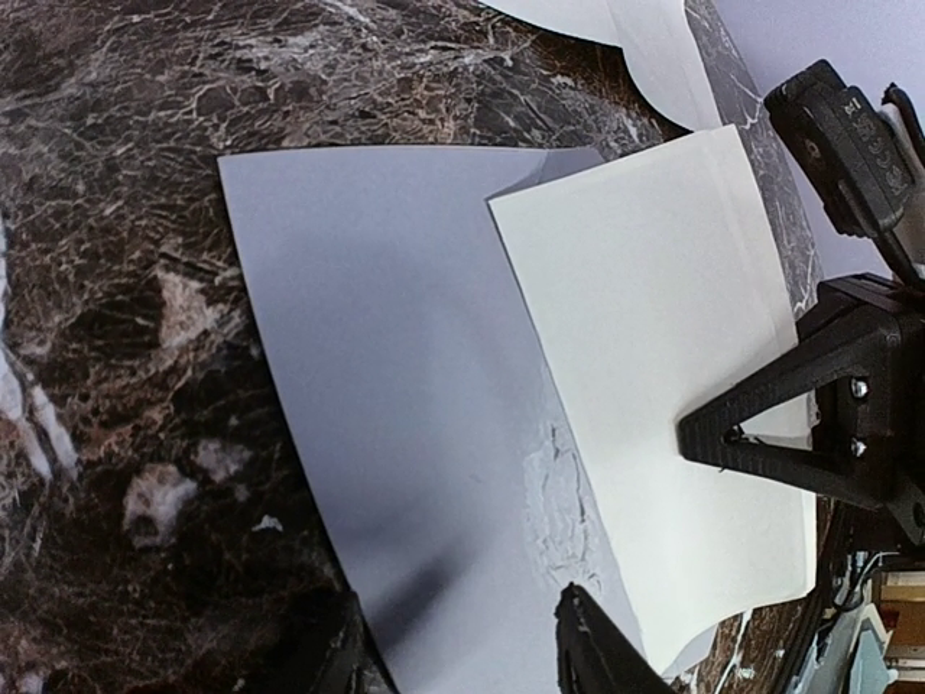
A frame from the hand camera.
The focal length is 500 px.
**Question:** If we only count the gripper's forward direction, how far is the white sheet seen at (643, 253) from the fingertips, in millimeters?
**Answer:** 77 millimetres

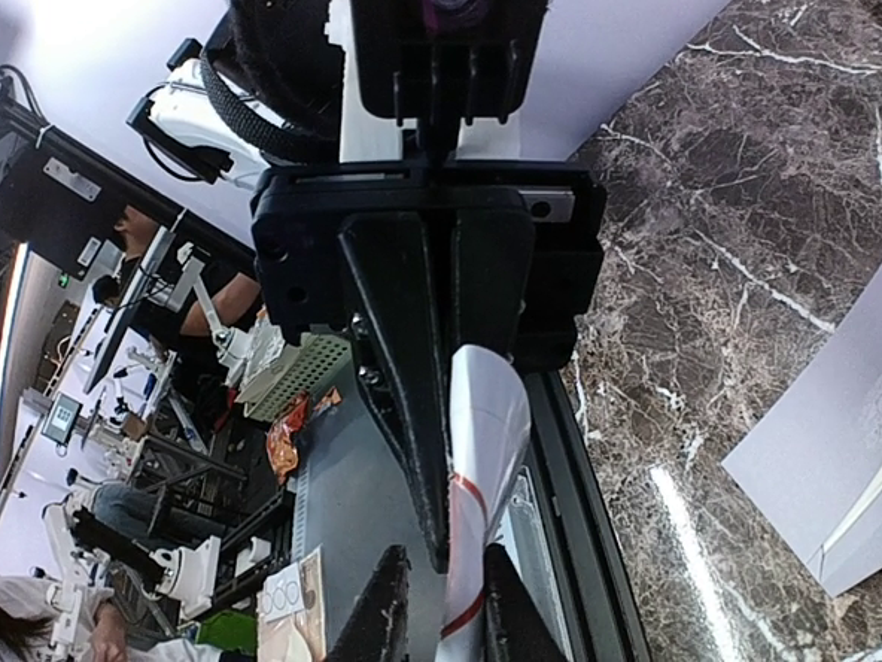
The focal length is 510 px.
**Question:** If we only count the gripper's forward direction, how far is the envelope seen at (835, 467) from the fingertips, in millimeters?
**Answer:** 105 millimetres

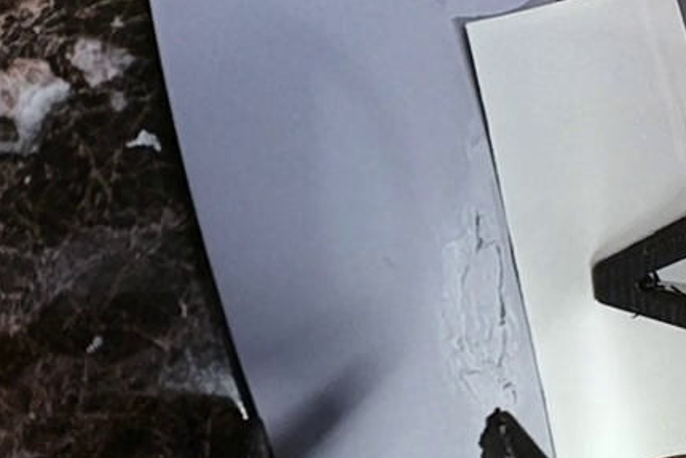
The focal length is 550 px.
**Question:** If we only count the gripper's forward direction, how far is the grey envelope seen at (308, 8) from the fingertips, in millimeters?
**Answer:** 52 millimetres

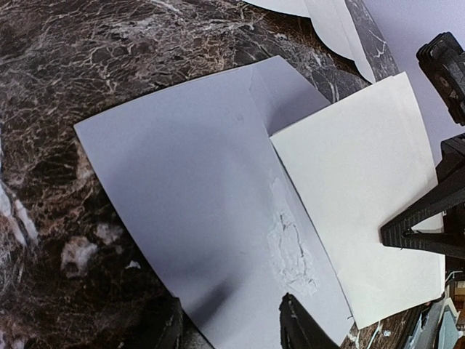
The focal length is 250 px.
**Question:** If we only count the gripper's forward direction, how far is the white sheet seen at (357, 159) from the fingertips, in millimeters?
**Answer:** 59 millimetres

